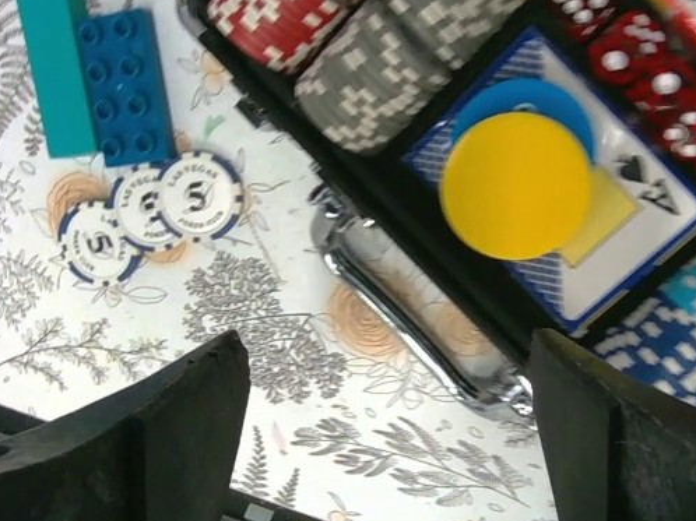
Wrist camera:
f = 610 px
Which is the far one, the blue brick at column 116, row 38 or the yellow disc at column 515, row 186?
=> blue brick
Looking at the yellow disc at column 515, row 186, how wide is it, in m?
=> 0.050
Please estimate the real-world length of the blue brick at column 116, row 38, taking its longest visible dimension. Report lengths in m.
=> 0.062
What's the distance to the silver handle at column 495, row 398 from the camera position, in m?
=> 0.261
